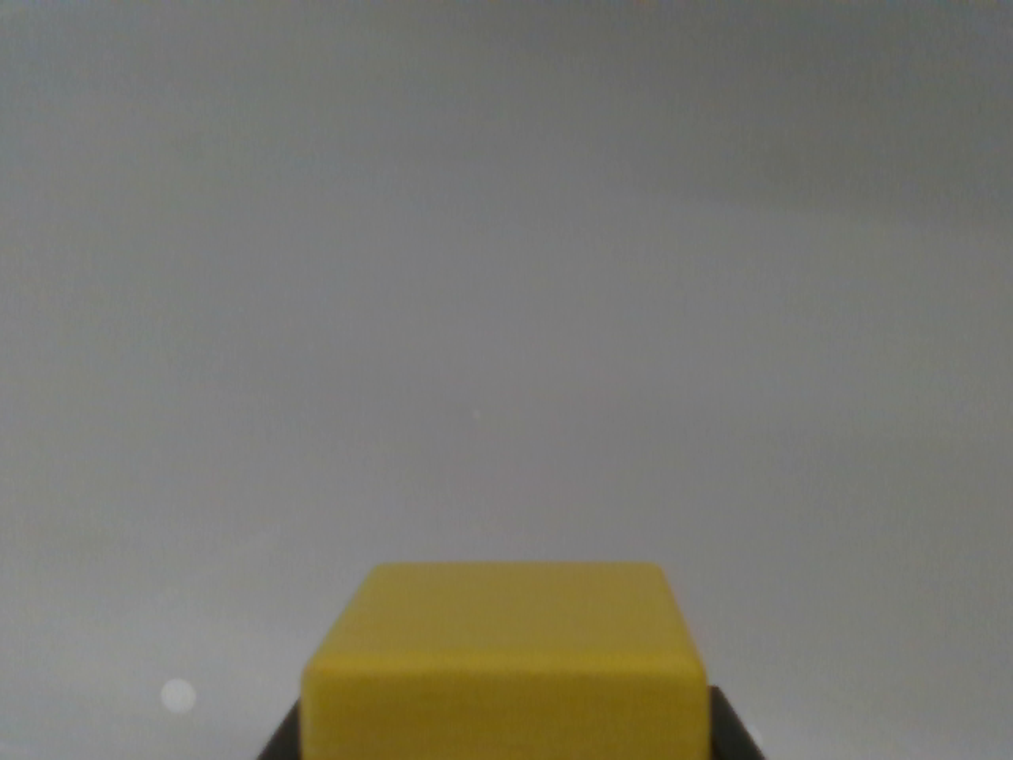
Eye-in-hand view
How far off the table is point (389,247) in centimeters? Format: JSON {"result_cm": 0.0}
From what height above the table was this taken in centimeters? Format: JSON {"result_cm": 40.5}
